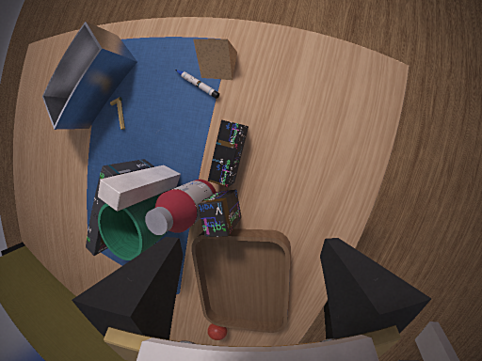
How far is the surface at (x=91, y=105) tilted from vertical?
Approx. 0°.
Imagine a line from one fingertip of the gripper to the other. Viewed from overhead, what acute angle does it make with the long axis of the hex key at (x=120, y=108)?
Approx. 78°.
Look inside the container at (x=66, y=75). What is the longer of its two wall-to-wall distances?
Approx. 171 millimeters.
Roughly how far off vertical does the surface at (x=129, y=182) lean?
Approx. 0°.
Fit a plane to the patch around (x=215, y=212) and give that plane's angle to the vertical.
Approx. 90°.
